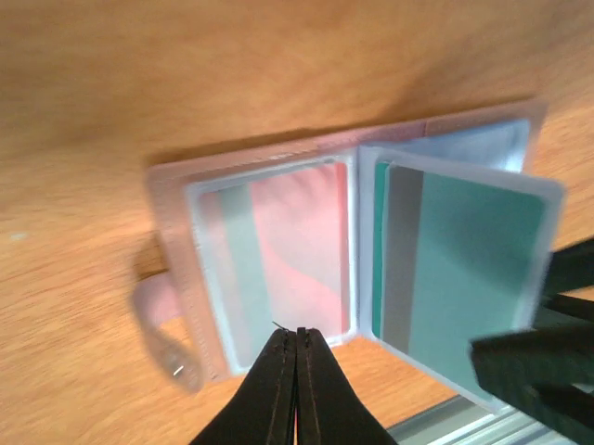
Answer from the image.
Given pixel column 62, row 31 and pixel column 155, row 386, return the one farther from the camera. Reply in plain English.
Of pixel column 62, row 31 and pixel column 155, row 386, the camera is farther from pixel column 155, row 386.
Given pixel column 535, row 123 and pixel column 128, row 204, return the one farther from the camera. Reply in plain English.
Of pixel column 535, row 123 and pixel column 128, row 204, the camera is farther from pixel column 535, row 123.
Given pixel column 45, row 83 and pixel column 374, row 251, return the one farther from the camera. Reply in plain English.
Of pixel column 45, row 83 and pixel column 374, row 251, the camera is farther from pixel column 374, row 251.
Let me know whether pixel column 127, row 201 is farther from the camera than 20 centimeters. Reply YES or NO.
NO.
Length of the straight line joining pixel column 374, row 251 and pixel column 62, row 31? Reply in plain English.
Between pixel column 374, row 251 and pixel column 62, row 31, the distance is 12.3 centimeters.
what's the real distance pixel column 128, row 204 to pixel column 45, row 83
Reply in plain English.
The distance separating pixel column 128, row 204 and pixel column 45, row 83 is roughly 4.1 centimeters.
